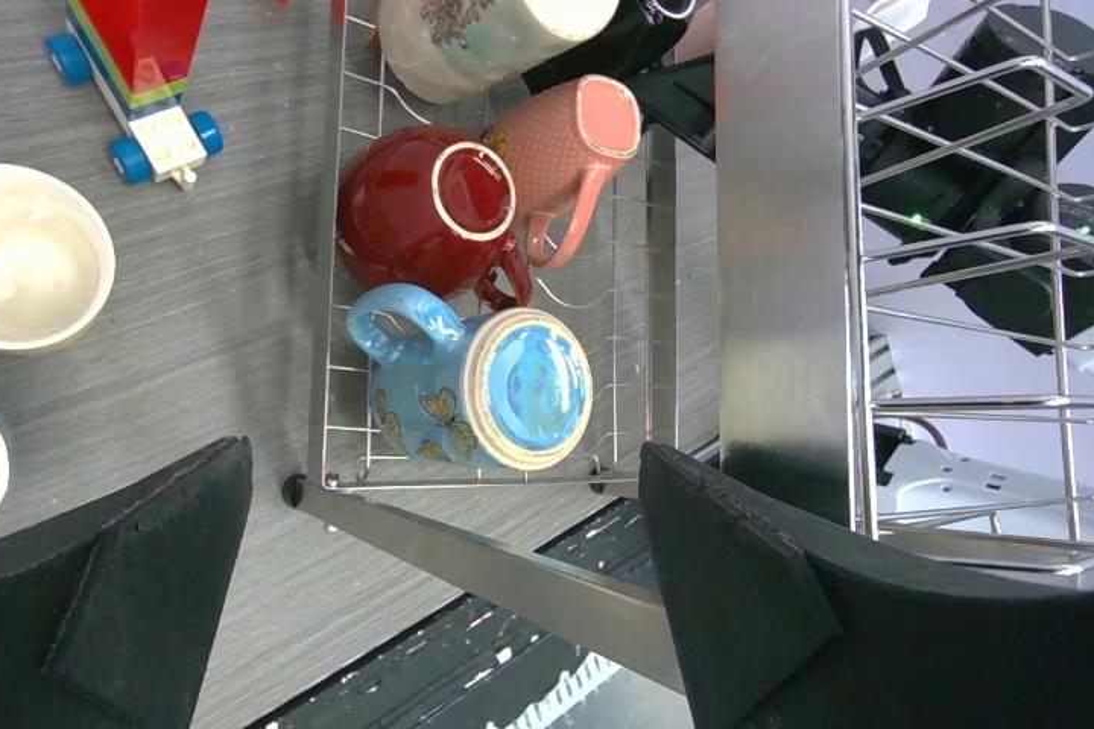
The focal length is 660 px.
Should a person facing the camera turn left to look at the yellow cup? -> No
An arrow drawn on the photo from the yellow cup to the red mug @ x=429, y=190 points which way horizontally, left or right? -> Right
